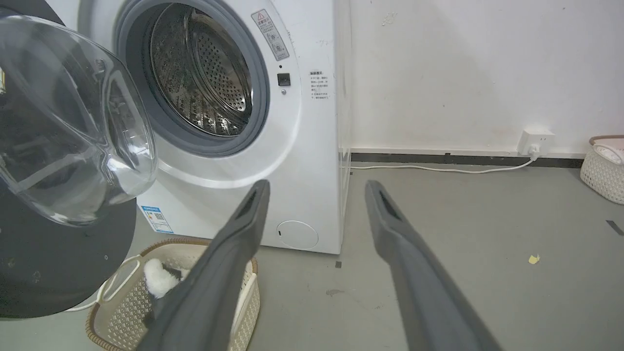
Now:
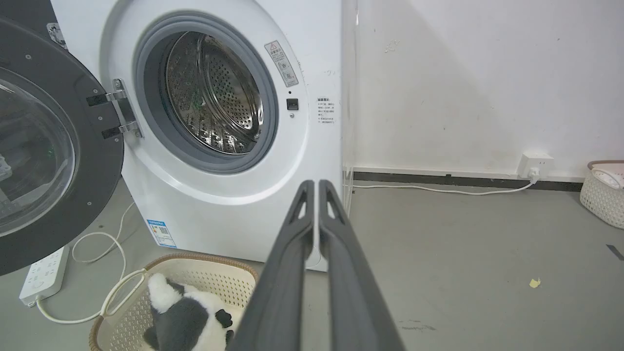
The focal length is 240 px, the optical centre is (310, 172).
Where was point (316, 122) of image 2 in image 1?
[309, 97]
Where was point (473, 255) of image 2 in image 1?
[472, 233]
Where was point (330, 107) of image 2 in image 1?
[323, 80]
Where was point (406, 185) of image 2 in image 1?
[404, 165]
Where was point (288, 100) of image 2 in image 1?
[279, 75]
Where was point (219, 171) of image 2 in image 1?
[210, 154]
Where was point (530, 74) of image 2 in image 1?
[532, 47]
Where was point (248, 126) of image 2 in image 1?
[242, 107]
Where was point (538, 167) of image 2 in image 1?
[539, 144]
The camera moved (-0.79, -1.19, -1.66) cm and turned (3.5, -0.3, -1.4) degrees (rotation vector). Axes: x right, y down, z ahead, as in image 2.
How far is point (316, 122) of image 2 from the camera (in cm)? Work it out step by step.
In image 1: (309, 97)
Lens distortion: small
Corrected for the turn = (309, 97) rotated by (-3.5, 0.3, 1.4) degrees = (312, 113)
Shift in y = 113 − 122 = -9 px, too small to triangulate
Estimated depth ≈ 45.1 cm
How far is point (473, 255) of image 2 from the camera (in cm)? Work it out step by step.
In image 1: (472, 233)
Lens distortion: small
Corrected for the turn = (472, 233) rotated by (-3.5, 0.3, 1.4) degrees = (475, 253)
Shift in x = 475 − 473 = 2 px, too small to triangulate
Estimated depth ≈ 70.4 cm
